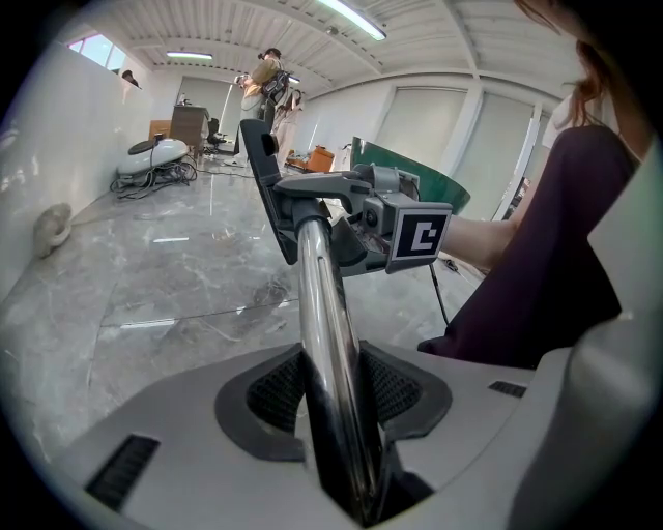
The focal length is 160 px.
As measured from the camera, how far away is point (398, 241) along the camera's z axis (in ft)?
0.437

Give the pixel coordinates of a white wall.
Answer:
(62, 134)

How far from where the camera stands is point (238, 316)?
0.219m

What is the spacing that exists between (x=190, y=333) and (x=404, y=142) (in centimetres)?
354.4

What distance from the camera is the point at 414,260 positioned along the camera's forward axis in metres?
0.147

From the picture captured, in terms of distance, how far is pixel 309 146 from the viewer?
13.551 ft

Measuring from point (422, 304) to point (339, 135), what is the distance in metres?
4.448

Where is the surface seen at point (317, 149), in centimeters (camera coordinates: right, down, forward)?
(-26.5, -260.0, 295.2)

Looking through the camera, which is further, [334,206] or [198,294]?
[334,206]

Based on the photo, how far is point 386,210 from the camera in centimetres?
12.7

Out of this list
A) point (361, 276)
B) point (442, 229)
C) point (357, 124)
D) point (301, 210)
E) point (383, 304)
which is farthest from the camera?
point (357, 124)

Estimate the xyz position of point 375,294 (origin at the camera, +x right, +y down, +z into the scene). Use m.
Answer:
(0.117, 0.068, 0.389)

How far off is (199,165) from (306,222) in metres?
1.934

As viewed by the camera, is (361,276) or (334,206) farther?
(334,206)

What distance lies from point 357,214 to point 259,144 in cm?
15.8

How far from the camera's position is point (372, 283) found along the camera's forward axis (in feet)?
1.405

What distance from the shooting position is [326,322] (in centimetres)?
9.4

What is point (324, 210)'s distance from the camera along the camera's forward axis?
0.177m

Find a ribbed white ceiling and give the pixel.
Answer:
(207, 26)
